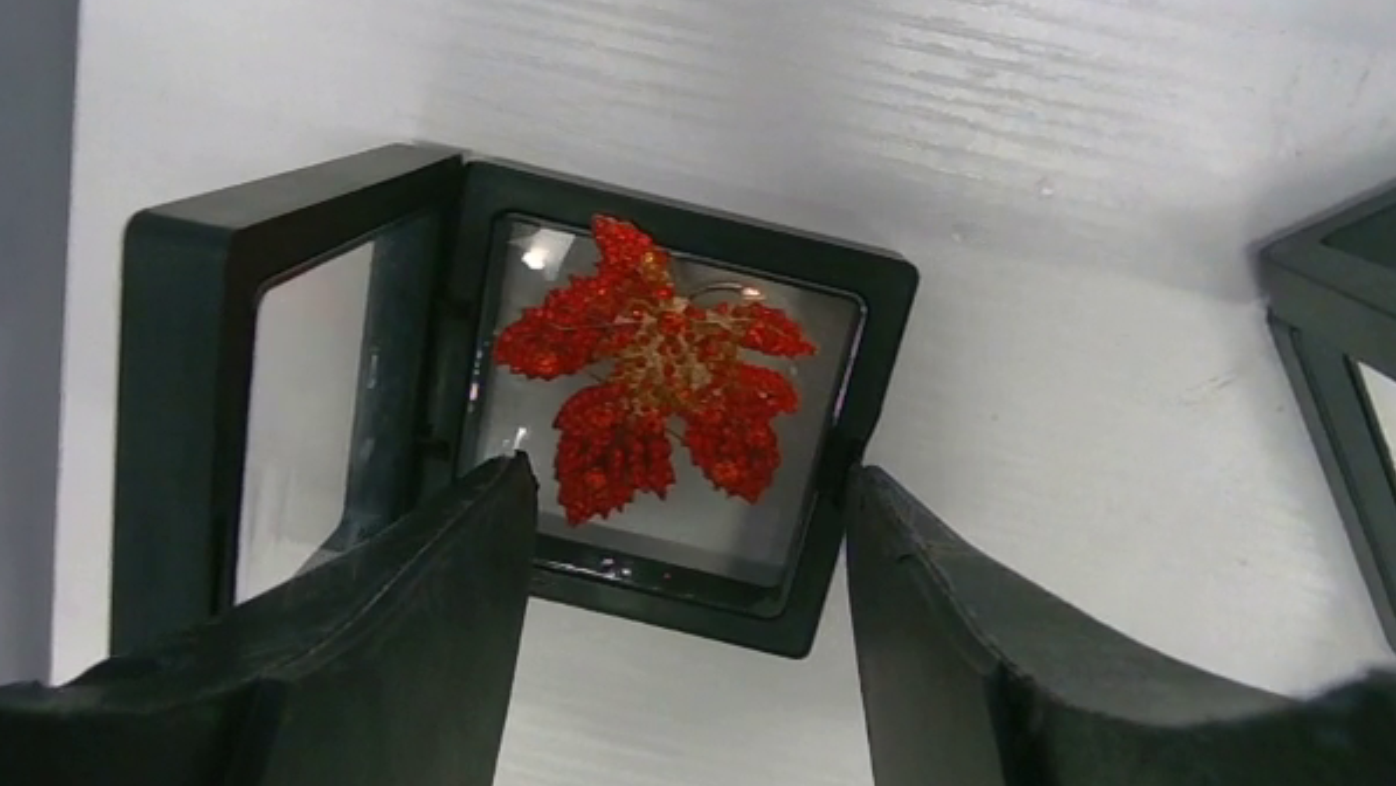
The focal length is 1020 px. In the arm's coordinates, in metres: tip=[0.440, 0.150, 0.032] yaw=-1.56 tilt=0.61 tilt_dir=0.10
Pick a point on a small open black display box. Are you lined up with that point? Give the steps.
Small open black display box: pixel (800, 567)
Going straight down, the gripper lands at: (691, 467)
Gap right in the image ≈ 0.017 m
Gap up in the image ≈ -0.022 m
Image right, in the arm's axes = (cos(yaw), sin(yaw)) = (cos(-1.56), sin(-1.56)) = (0.011, -1.000)
Image up, in the arm's axes = (-sin(yaw), cos(yaw)) = (1.000, 0.011)
Move = gap right · image right + gap up · image up = 0.017 · (0.011, -1.000) + (-0.022) · (1.000, 0.011) = (-0.022, -0.017) m
Goal = tip + move = (0.440, 0.150) + (-0.022, -0.017) = (0.418, 0.133) m
Length of the move = √((-0.022)² + (-0.017)²) = 0.028 m
Lined up (within 0.02 m)? 0.028 ≥ 0.02, so no
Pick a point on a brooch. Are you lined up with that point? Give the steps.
Brooch: pixel (653, 391)
Going straight down, the gripper lands at: (691, 467)
Gap right in the image ≈ -0.006 m
Gap up in the image ≈ 0.012 m
Image right, in the arm's axes = (cos(yaw), sin(yaw)) = (cos(-1.56), sin(-1.56)) = (0.011, -1.000)
Image up, in the arm's axes = (-sin(yaw), cos(yaw)) = (1.000, 0.011)
Move = gap right · image right + gap up · image up = -0.006 · (0.011, -1.000) + 0.012 · (1.000, 0.011) = (0.012, 0.006) m
Goal = tip + move = (0.440, 0.150) + (0.012, 0.006) = (0.452, 0.156) m
Length of the move = √(0.012² + 0.006²) = 0.013 m
Lined up (within 0.02 m)? 0.013 < 0.02, so yes
